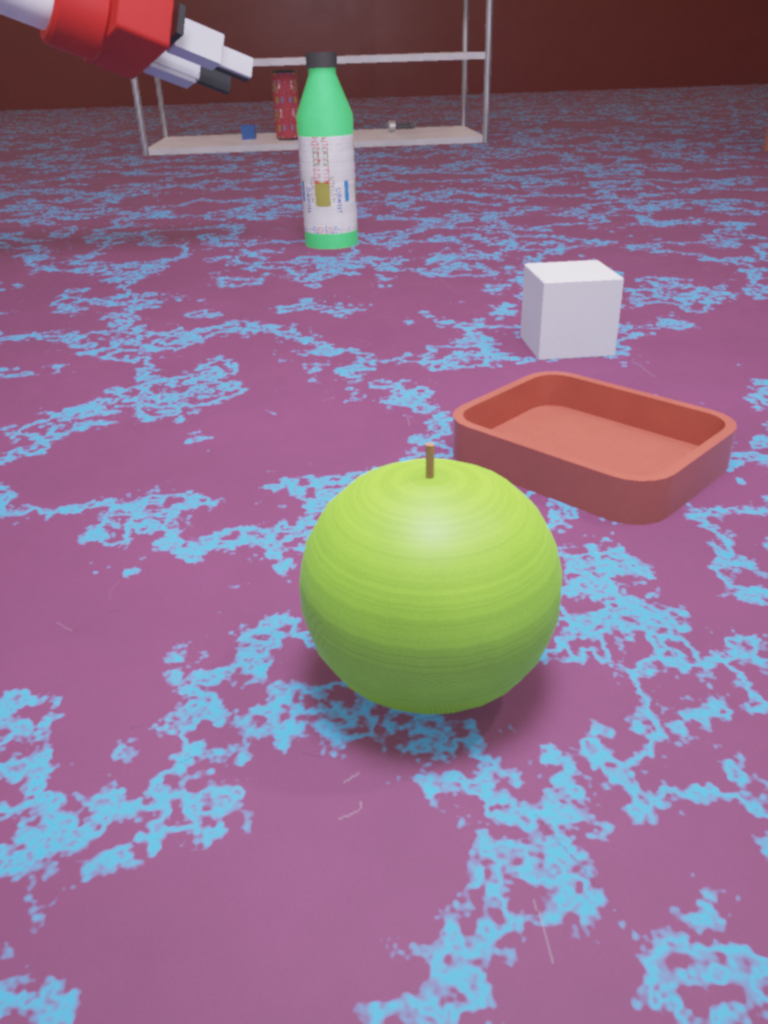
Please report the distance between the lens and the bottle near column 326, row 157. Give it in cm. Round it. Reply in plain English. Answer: 79 centimetres from the camera.
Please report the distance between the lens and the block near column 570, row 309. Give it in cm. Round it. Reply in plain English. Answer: 51 centimetres from the camera.
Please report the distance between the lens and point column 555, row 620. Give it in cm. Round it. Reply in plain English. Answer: 23 centimetres from the camera.
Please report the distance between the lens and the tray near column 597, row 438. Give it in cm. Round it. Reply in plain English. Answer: 41 centimetres from the camera.
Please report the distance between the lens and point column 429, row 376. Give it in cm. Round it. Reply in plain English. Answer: 51 centimetres from the camera.
